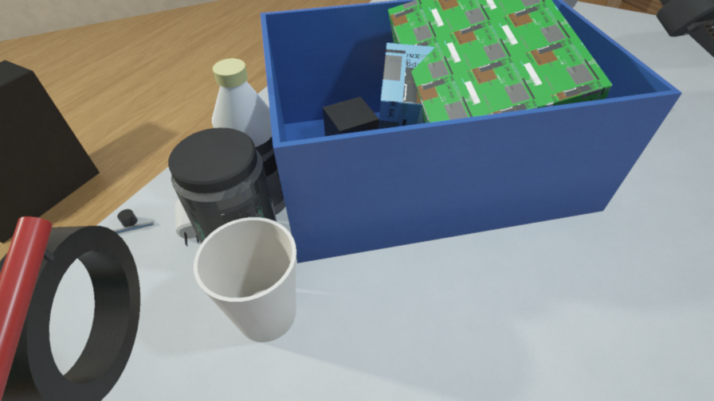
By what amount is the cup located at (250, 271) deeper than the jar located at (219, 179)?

6.5 cm

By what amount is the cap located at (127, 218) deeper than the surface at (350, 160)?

12.7 cm

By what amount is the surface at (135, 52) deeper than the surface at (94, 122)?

45.9 cm

